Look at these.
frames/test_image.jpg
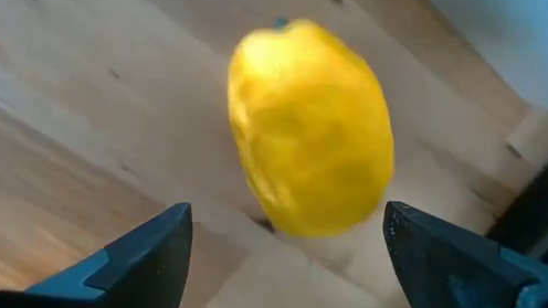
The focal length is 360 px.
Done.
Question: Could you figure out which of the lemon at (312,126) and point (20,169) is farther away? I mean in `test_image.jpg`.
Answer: point (20,169)

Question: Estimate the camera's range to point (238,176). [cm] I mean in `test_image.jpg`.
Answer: 13.7 cm

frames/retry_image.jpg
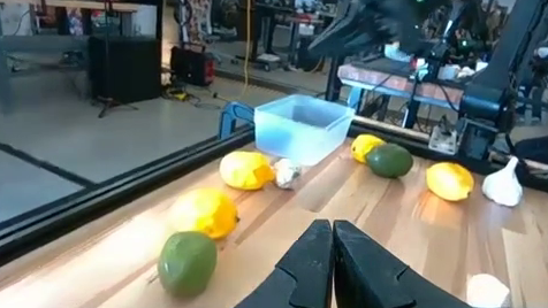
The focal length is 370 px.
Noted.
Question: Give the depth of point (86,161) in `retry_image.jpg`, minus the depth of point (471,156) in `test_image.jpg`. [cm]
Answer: 226.9 cm

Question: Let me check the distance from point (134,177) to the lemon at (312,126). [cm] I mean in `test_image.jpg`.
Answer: 7.4 cm

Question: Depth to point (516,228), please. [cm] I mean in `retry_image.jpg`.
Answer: 47.7 cm

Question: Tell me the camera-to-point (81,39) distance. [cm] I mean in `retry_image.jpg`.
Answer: 358.5 cm

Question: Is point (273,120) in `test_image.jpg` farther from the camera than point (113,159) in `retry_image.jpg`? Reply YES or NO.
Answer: NO

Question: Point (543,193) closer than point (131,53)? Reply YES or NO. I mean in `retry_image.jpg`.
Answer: YES

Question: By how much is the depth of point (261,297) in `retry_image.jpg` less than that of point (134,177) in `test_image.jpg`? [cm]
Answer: 6.9 cm

